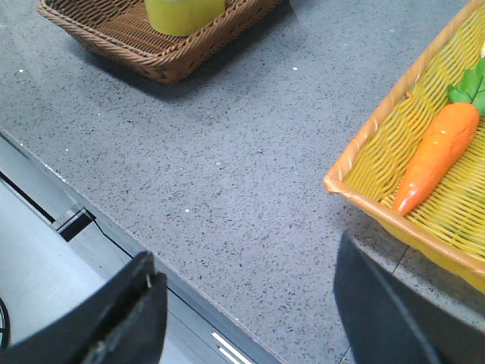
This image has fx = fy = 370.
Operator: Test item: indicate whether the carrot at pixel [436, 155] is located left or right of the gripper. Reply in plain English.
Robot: Relative to the end effector, the carrot at pixel [436, 155] falls on the right.
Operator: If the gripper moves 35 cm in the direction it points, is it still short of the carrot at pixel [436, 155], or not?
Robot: No
